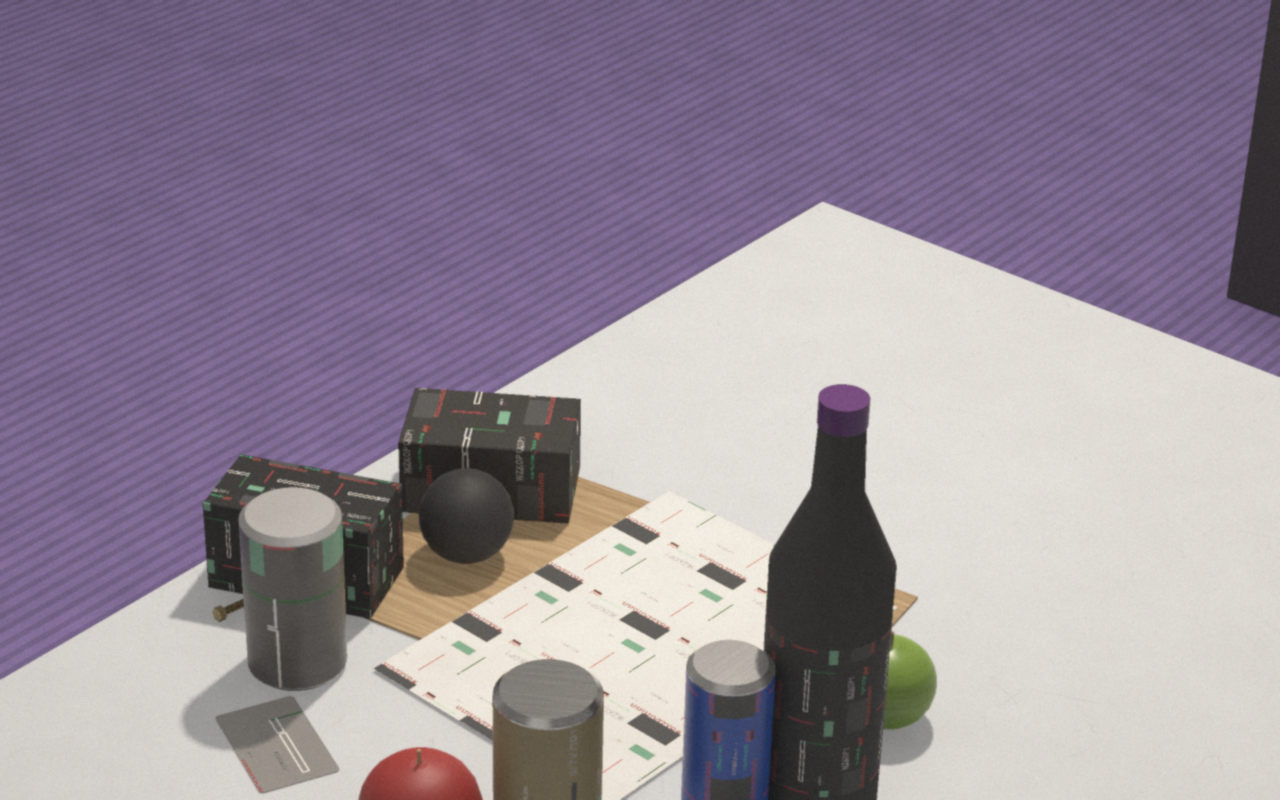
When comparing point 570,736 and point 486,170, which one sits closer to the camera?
point 570,736

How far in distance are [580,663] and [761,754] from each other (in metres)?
0.232

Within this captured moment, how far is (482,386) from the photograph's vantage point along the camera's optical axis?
3567mm

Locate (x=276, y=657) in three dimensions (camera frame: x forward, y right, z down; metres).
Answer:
(1.840, -0.237, 0.168)

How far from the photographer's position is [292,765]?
70.49 inches

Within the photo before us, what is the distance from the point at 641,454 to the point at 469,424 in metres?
0.154

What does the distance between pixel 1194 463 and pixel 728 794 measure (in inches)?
23.35

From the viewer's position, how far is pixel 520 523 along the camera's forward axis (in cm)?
202.6

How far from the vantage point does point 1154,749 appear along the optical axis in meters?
1.825

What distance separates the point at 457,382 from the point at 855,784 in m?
1.909

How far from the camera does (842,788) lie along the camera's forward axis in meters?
1.714

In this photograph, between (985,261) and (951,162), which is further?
(951,162)

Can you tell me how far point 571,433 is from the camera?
2017 mm

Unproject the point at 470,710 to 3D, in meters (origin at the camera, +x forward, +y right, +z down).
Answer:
(1.839, -0.110, 0.202)

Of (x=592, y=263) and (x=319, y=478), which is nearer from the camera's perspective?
(x=319, y=478)

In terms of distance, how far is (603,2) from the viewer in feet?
15.098

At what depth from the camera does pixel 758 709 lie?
1.664 meters
